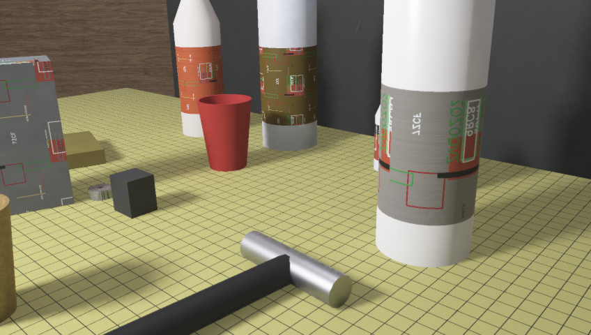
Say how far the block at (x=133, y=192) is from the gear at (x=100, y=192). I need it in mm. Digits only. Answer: 76
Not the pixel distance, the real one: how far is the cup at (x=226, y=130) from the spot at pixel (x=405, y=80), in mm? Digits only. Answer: 324
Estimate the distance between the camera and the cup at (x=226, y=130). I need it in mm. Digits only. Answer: 684
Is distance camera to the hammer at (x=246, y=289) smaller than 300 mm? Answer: Nope.
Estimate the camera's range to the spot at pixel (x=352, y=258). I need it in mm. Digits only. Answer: 472
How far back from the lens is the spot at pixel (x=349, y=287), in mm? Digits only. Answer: 402
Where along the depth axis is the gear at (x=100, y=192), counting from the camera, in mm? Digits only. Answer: 612
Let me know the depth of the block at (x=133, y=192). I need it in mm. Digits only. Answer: 560
